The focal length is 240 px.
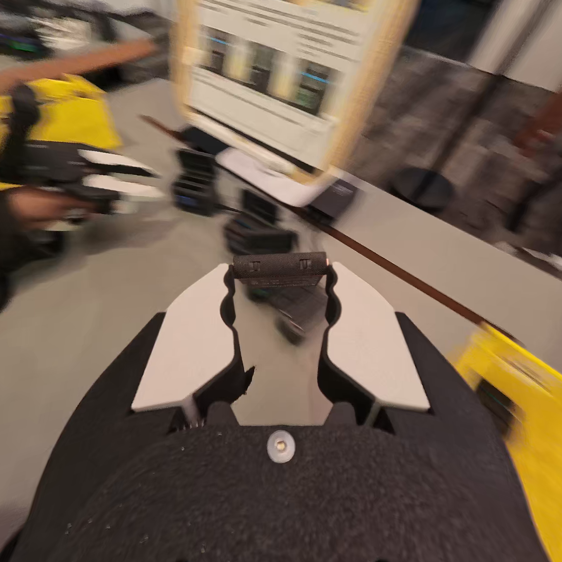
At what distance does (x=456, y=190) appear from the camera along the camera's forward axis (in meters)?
1.546

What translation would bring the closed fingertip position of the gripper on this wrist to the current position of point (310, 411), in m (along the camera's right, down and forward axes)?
(0.036, 0.166, 0.140)

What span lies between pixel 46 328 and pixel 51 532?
39.5 cm

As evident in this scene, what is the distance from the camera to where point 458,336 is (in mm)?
339

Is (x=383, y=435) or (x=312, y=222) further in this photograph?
(x=312, y=222)

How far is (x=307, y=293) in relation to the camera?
1.007 ft

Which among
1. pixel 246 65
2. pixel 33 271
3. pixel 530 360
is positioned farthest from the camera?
pixel 33 271

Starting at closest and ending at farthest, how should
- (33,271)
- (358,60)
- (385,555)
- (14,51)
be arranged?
(385,555) < (358,60) < (33,271) < (14,51)

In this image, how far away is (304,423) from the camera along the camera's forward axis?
0.911 feet

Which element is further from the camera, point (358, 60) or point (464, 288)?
point (464, 288)

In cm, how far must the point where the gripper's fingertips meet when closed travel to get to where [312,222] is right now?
31.9

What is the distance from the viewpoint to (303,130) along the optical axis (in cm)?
32.4

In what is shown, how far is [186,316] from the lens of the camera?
0.292 feet

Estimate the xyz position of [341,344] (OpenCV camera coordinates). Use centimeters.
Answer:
(2.0, 2.1, 7.8)

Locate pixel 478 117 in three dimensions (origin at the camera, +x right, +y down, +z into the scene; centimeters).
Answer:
(173.3, -143.3, 206.7)

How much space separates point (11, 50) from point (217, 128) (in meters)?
0.540

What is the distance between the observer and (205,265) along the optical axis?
383mm

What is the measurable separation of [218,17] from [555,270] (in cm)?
185.0

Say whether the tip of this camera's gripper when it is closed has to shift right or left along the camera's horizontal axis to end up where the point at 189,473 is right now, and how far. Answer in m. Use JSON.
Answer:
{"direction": "left", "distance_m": 0.018}

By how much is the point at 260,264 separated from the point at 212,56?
410 mm

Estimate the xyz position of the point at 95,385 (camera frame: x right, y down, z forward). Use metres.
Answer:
(-0.052, 0.029, 0.066)

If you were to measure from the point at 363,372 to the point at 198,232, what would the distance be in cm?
40.4

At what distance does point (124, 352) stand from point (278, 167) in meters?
0.339

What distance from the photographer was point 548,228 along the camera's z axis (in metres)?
1.411

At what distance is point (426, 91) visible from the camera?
2.300 metres

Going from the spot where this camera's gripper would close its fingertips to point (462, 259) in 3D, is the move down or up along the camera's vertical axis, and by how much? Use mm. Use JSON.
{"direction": "up", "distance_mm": 29}
